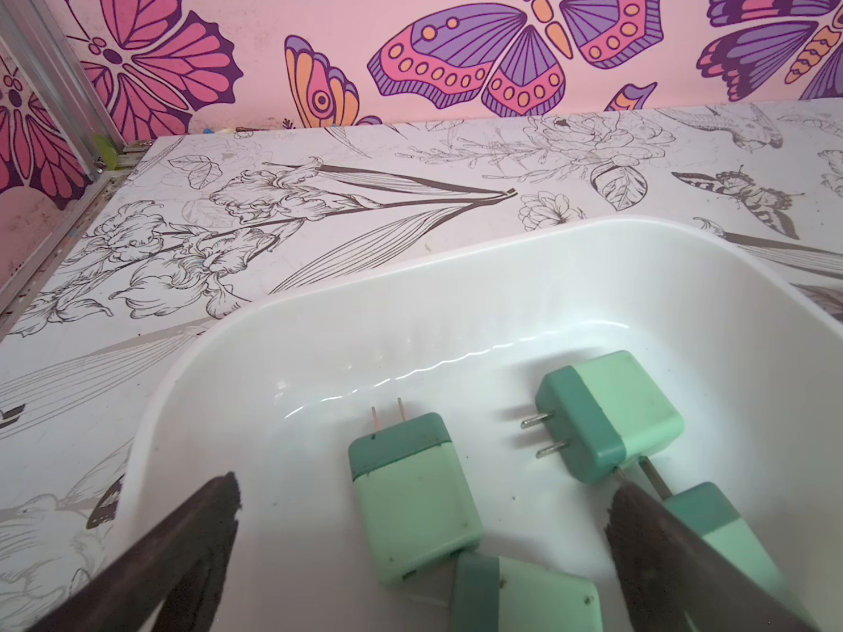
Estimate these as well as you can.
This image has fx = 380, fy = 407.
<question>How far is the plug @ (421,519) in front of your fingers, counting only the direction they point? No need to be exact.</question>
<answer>Looks like 1 inch.</answer>
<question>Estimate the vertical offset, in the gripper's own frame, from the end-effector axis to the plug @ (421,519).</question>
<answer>Move the gripper 0.044 meters down.</answer>
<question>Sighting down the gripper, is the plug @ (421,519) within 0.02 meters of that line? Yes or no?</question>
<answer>no</answer>
